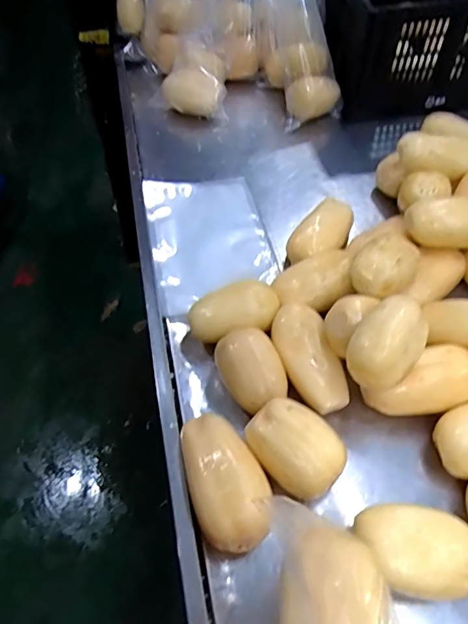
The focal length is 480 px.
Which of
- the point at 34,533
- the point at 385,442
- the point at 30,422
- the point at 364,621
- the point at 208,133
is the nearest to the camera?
the point at 364,621

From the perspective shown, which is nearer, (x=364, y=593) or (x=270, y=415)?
(x=364, y=593)

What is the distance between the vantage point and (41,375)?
159.6 cm

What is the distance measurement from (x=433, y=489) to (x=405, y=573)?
0.134 meters

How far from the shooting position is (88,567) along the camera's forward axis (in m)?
1.289

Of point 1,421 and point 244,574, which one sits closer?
point 244,574

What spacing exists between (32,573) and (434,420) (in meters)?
1.155

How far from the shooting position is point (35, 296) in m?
1.741

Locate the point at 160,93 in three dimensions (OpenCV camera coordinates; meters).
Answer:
(-0.155, -0.464, 1.010)

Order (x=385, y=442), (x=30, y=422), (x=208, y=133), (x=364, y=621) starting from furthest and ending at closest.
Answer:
1. (x=30, y=422)
2. (x=208, y=133)
3. (x=385, y=442)
4. (x=364, y=621)

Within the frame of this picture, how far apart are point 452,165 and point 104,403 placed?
3.877 ft

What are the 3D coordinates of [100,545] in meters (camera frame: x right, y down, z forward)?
(-0.367, 0.641, 1.310)

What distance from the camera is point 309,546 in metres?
0.396

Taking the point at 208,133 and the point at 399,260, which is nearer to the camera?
the point at 399,260

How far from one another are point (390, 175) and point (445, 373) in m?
0.414

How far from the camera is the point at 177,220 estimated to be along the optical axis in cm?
84.0

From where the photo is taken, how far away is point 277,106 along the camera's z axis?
42.82 inches

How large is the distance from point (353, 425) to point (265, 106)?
76.9cm

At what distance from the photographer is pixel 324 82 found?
37.03 inches

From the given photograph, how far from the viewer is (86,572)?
128.3cm

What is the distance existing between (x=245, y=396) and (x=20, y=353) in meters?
1.267

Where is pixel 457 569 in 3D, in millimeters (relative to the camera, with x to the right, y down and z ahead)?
(221, 255, 472)

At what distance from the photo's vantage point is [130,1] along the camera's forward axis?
1.033 m
